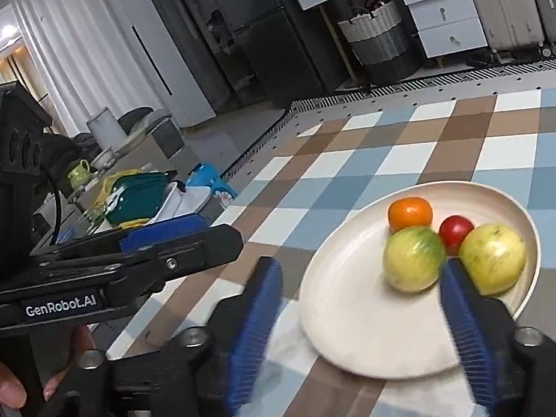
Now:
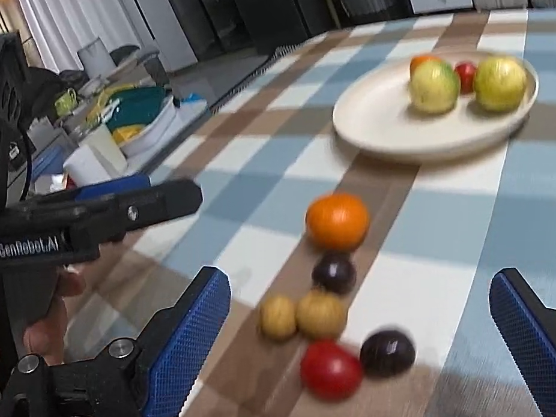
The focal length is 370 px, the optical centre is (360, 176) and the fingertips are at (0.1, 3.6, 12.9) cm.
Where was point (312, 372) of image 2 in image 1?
out of view
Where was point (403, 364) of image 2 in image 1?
out of view
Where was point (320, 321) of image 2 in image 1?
out of view
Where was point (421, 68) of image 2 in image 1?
[396, 244]
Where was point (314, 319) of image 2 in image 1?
out of view
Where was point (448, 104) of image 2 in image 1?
[429, 284]
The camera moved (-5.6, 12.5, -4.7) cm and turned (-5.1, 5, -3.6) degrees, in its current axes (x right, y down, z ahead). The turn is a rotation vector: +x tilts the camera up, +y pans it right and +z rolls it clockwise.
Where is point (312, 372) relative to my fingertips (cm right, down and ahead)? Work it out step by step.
Same point in image 1: out of view, so can't triangulate
Depth by eye ≈ 15.8 cm
Right of the camera ≈ -2.3 cm
Down from the camera ≈ 9.4 cm
Offset = (right, down, depth) - fingertips = (-2.3, 9.4, 15.8) - (0.1, 3.6, 12.9) = (-2.4, 5.8, 2.9) cm
Between the fingers? no
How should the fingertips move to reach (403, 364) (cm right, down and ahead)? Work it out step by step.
Same point in image 1: out of view, so can't triangulate
Depth by eye ≈ 16.0 cm
Right of the camera ≈ 2.1 cm
Down from the camera ≈ 9.0 cm
Offset = (right, down, depth) - fingertips = (2.1, 9.0, 16.0) - (0.1, 3.6, 12.9) = (2.0, 5.4, 3.1) cm
Between the fingers? no
